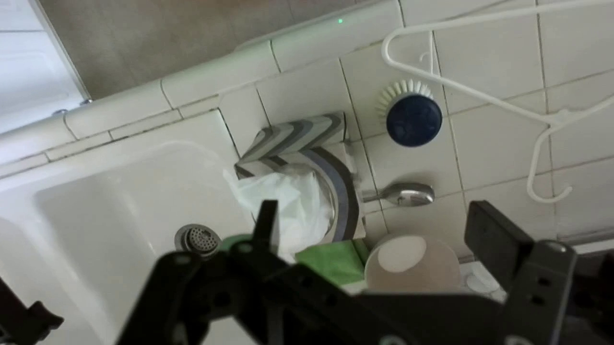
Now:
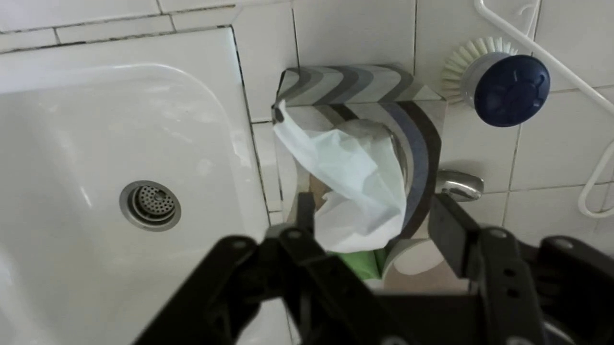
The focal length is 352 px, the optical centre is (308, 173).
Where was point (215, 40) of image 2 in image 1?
[209, 119]
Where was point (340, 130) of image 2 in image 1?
[279, 172]
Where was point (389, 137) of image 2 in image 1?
[311, 172]
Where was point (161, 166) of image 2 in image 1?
[201, 211]
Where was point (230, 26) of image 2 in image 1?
[217, 108]
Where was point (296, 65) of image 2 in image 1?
[268, 125]
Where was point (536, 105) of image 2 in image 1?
[432, 128]
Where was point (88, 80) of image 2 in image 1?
[133, 160]
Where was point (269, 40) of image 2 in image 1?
[245, 112]
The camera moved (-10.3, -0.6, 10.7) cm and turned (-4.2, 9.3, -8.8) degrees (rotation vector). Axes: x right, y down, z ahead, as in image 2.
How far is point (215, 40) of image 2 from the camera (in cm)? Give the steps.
Same point in image 1: (209, 119)
Lens distortion: small
Without the rotation = (209, 119) rotated by (4.2, -9.3, 8.8) degrees = (154, 68)
Parallax in x = 154 − 215 = -61 px
Pixels from centre = 154 − 308 = -154 px
Depth = (focal length × move right − pixels from centre × move ahead) ÷ parallax = (352 × (-10.3) − (-154) × 10.7) ÷ (-61) = (-3625.6 − (-1647.8)) ÷ (-61) = -1977.8 ÷ (-61) = 32.4 cm
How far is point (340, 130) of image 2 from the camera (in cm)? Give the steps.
Same point in image 1: (279, 172)
Lens distortion: small
Without the rotation = (279, 172) rotated by (4.2, -9.3, 8.8) degrees = (223, 137)
Parallax in x = 223 − 340 = -117 px
Pixels from centre = 223 − 308 = -85 px
Depth = (focal length × move right − pixels from centre × move ahead) ÷ parallax = (352 × (-10.3) − (-85) × 10.7) ÷ (-117) = (-3625.6 − (-909.5)) ÷ (-117) = -2716.1 ÷ (-117) = 23.2 cm
